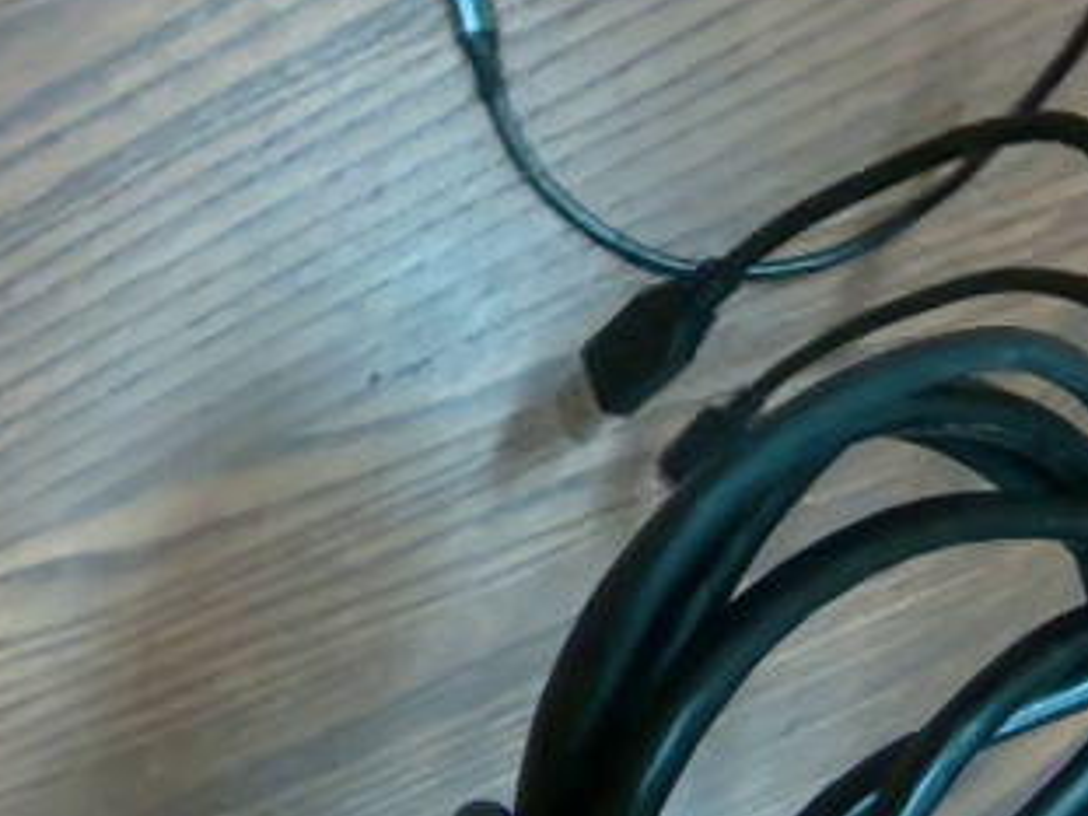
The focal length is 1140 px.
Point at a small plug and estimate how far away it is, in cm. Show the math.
Location: (641, 348)
Edge pixels: (596, 394), (702, 287)
Size in pixels = sqrt((702 - 596)**2 + (394 - 287)**2) = 151 px
Real size ~ 4.1 cm
Distance from the camera = focal length * real size / size in pixels = 1140 * 4.1 / 151 = 31.0 cm
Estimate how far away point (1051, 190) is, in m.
0.328
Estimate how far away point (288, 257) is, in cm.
28.8
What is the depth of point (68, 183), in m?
0.277
